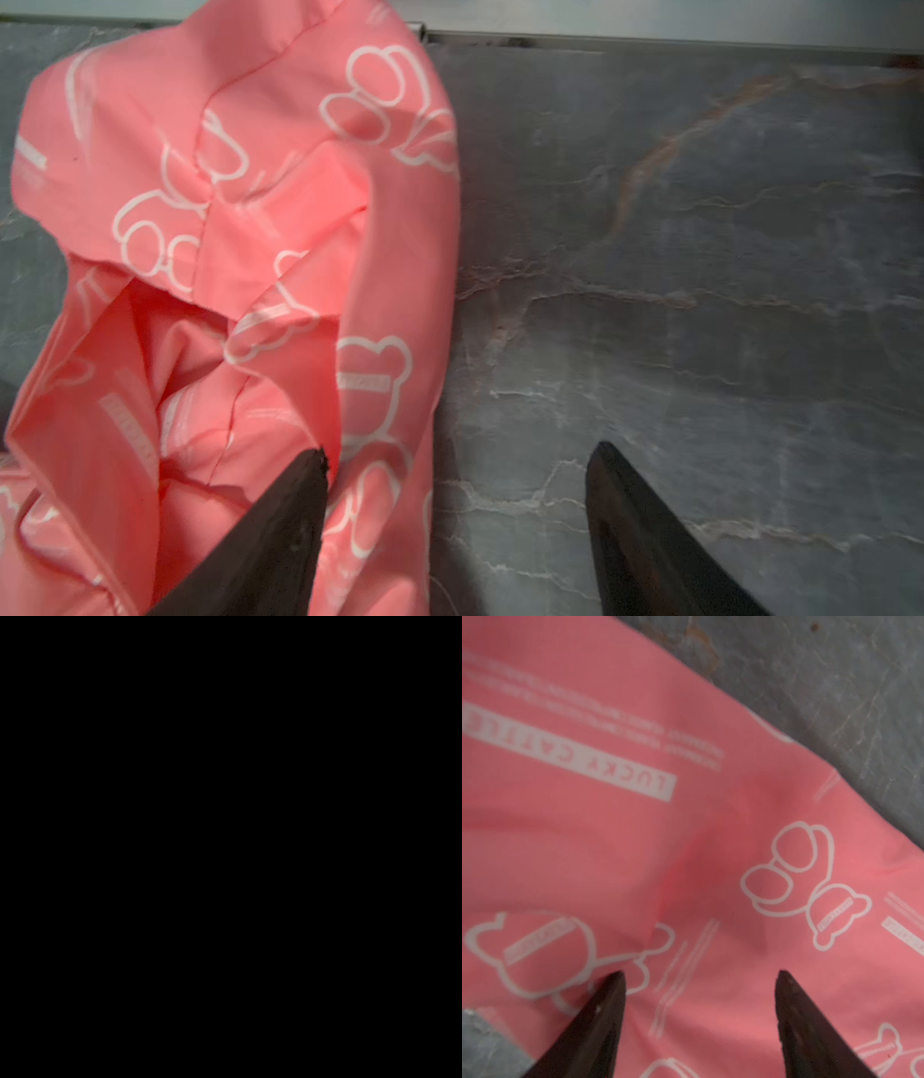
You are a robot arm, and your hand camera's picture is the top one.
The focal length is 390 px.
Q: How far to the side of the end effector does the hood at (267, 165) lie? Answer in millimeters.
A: 62 mm left.
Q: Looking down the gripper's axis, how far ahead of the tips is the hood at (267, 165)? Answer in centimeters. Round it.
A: 6 cm.
